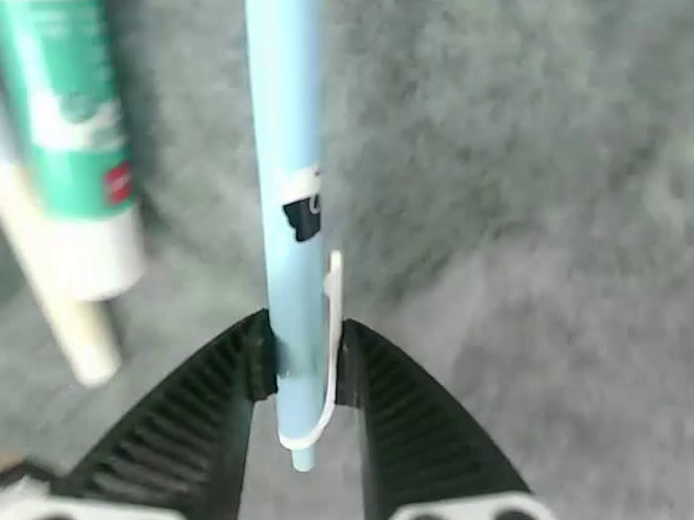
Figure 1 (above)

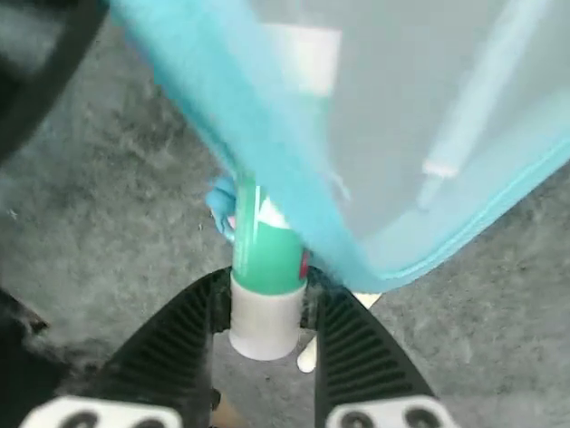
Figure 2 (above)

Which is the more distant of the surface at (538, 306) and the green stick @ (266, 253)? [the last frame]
Farther: the surface at (538, 306)
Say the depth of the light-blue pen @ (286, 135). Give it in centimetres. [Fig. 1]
Approximately 9.7 centimeters.
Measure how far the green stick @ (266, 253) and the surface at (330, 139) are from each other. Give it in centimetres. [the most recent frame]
Looks like 8.2 centimeters.
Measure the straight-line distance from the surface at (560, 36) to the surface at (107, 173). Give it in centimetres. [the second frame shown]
Just about 19.9 centimeters.
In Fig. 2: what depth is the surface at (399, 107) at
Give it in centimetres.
Approximately 17.2 centimeters.
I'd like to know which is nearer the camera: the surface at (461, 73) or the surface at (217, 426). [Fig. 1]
The surface at (217, 426) is in front.
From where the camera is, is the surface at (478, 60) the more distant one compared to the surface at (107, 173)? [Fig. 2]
No.
